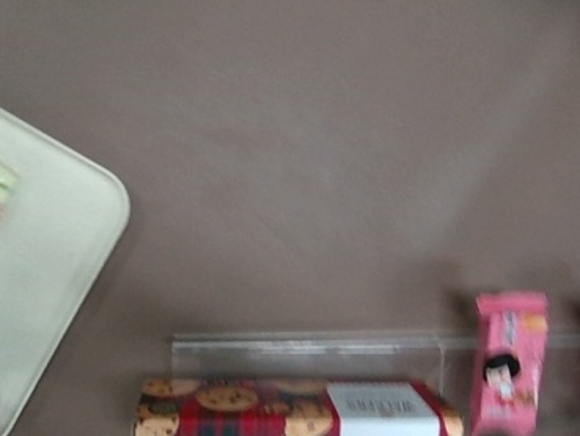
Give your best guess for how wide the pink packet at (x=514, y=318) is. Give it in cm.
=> 5.3
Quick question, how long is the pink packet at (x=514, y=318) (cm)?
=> 11.4
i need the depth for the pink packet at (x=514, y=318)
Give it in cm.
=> 48.3
